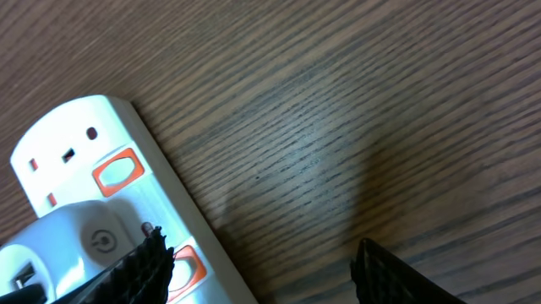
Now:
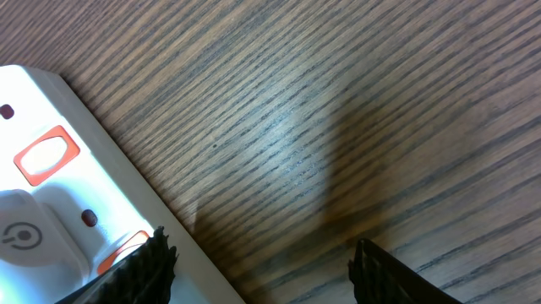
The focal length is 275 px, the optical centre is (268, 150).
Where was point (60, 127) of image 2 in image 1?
[130, 149]
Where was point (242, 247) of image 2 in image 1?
[271, 269]
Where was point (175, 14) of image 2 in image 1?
[235, 64]
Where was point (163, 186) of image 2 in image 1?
[208, 206]
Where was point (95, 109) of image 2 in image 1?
[156, 134]
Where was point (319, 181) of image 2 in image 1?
[346, 219]
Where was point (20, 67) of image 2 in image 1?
[104, 97]
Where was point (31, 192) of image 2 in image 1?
[105, 203]
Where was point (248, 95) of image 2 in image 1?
[290, 138]
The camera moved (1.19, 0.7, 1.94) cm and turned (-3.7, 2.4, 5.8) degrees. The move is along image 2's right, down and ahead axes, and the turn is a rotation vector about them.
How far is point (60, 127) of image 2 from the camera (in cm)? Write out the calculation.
Match in image 1: (130, 149)
Lens distortion: small
With the camera's turn undone = (130, 149) rotated by (3.7, -2.4, -5.8) degrees = (115, 146)
Shift in x = 115 - 60 = 55 px
Pixels from centre = 115 - 268 = -153 px
Depth = (focal length * move right - pixels from centre * move ahead) / shift = (275 * 1.19 - (-153) * 1.94) / 55 = (327.25 - (-296.82)) / 55 = 624.07 / 55 = 11.3 cm
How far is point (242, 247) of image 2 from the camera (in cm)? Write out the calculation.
Match in image 1: (271, 269)
Lens distortion: small
With the camera's turn undone = (271, 269) rotated by (3.7, -2.4, -5.8) degrees = (270, 248)
Shift in x = 270 - 242 = 28 px
Pixels from centre = 270 - 268 = 2 px
Depth = (focal length * move right - pixels from centre * move ahead) / shift = (275 * 1.19 - 2 * 1.94) / 28 = (327.25 - 3.88) / 28 = 323.37 / 28 = 11.5 cm
